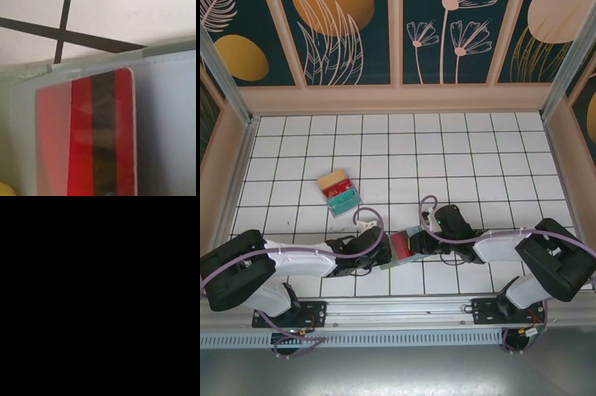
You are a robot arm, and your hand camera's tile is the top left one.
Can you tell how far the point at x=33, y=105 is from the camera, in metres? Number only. 0.138
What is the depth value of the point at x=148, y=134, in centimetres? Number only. 9.9
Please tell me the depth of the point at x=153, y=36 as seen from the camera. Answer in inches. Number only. 4.2
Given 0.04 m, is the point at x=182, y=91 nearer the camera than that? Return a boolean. false
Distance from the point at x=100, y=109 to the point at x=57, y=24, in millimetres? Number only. 53
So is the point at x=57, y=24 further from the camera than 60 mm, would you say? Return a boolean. true
